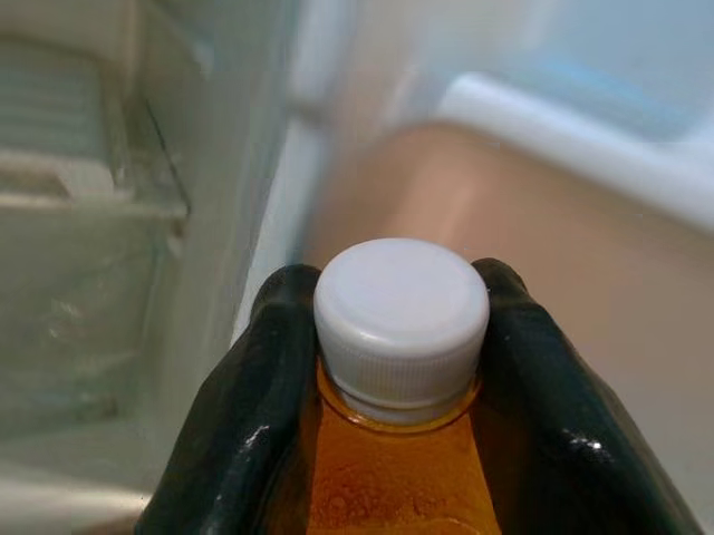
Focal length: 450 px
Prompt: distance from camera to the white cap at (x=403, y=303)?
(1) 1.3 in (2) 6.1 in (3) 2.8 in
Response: (3) 2.8 in

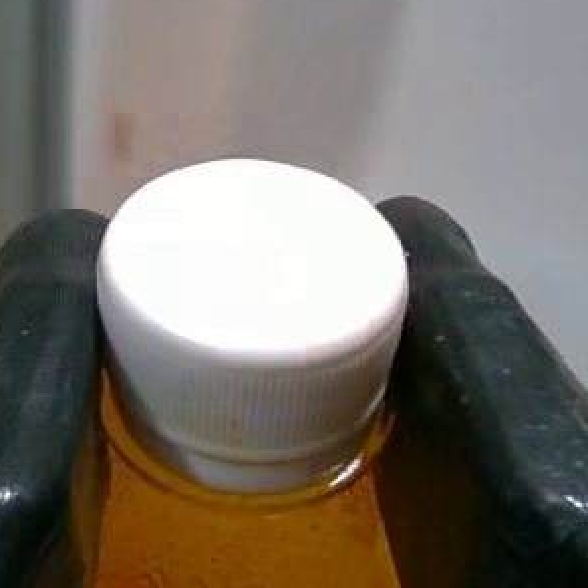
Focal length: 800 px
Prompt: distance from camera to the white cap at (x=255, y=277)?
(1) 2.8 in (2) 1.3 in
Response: (1) 2.8 in

